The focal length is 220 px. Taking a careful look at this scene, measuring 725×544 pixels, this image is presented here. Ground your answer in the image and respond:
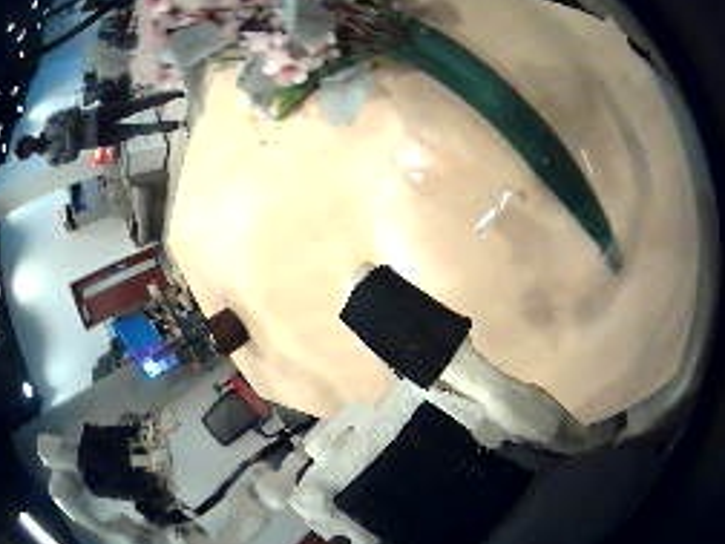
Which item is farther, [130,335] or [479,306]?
[130,335]

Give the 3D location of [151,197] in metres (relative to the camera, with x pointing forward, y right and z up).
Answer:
(2.051, -3.010, 1.076)

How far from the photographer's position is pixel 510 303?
0.652ft

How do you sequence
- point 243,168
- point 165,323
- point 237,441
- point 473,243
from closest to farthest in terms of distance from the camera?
point 473,243, point 243,168, point 165,323, point 237,441

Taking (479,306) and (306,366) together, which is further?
(306,366)

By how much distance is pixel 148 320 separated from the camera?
1.158 metres

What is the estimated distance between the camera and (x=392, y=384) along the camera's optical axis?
328mm

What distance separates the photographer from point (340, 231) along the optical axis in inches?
10.11

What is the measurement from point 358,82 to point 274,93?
84 mm

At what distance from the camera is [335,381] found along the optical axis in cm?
40.9

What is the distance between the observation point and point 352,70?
0.461 feet

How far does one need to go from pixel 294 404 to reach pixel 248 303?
14.73 inches

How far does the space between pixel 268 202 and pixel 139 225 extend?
3.869 metres

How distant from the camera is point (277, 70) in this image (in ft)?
0.331

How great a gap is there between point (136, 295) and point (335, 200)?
4.604 metres

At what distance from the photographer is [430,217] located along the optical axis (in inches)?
8.01

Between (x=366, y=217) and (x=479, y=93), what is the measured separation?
15.7 cm

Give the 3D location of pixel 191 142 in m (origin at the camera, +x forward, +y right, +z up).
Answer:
(0.326, -0.364, 0.287)

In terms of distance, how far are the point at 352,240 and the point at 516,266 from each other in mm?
175

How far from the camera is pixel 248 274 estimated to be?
0.401 m

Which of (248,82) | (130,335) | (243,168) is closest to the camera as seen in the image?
(248,82)

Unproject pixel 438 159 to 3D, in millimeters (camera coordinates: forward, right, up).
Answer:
(176, 71, 98)

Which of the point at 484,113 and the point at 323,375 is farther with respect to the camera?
the point at 323,375
